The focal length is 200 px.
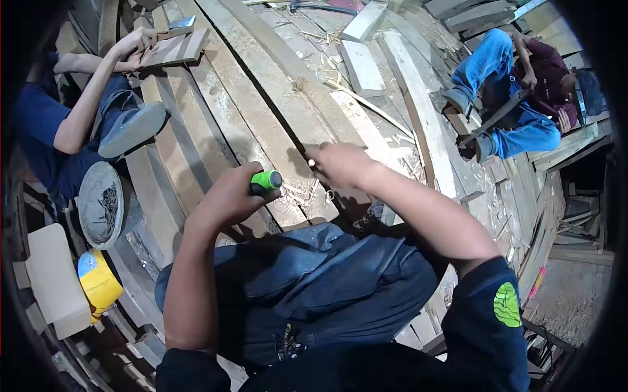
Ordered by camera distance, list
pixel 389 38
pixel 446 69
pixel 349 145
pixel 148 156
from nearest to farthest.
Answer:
pixel 349 145
pixel 148 156
pixel 389 38
pixel 446 69

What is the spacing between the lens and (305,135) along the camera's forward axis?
1.660 ft

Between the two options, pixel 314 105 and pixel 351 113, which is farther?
pixel 351 113

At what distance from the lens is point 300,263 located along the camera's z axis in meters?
0.395

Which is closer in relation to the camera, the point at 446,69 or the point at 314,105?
the point at 314,105

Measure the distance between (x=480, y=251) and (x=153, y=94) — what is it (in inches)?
36.00

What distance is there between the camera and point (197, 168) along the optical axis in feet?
1.833

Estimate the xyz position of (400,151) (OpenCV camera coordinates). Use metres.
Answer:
(0.318, -0.175, 0.659)

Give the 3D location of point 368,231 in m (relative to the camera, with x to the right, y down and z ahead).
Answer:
(0.132, 0.071, 0.450)

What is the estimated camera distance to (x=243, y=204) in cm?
27.0

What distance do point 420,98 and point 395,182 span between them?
57.1 cm

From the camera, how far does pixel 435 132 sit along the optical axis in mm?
615

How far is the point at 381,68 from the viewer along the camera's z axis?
0.649m

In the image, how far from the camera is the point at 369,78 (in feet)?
1.901

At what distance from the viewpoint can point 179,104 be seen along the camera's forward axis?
0.468 meters

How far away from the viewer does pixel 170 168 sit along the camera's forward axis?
0.476m

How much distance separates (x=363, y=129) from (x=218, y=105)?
0.458 meters

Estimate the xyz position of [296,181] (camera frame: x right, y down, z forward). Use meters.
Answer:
(-0.039, -0.048, 0.510)

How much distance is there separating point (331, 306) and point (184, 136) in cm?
63.3

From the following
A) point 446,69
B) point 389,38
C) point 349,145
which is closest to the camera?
point 349,145

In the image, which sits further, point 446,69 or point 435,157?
point 446,69

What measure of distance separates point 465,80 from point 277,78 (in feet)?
2.472

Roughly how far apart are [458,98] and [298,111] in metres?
0.586
